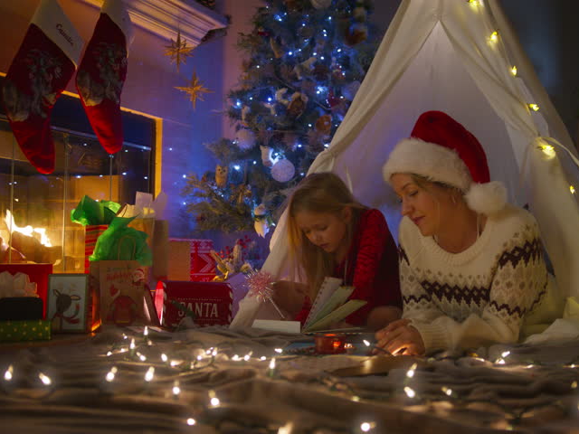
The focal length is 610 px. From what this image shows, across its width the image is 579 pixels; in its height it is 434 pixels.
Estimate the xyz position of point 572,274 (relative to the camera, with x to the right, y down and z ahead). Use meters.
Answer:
(1.09, 0.22, 2.34)

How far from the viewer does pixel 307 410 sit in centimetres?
130

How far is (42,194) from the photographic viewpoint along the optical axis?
381 cm

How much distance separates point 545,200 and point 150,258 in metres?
1.78

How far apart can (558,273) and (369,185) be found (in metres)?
1.16

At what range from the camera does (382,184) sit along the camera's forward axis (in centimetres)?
330

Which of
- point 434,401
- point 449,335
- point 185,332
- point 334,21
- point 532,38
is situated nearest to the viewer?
point 434,401

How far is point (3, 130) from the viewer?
3634mm

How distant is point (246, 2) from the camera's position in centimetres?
540

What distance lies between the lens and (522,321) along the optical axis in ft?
7.10

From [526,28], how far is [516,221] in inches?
132

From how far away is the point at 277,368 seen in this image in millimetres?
1657

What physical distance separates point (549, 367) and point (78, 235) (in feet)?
10.3

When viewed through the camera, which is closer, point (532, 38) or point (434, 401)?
point (434, 401)

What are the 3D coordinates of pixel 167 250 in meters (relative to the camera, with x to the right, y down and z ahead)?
(-0.63, 0.18, 3.20)

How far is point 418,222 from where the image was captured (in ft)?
7.38

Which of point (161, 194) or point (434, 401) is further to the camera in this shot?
point (161, 194)

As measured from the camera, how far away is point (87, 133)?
413 centimetres

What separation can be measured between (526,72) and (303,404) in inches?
81.1

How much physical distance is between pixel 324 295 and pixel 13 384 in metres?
1.26

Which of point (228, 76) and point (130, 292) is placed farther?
point (228, 76)

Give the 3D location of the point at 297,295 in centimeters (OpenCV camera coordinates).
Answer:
(4, 36, 282)

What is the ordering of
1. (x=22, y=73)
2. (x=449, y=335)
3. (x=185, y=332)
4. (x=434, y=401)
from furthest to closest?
(x=22, y=73) → (x=185, y=332) → (x=449, y=335) → (x=434, y=401)
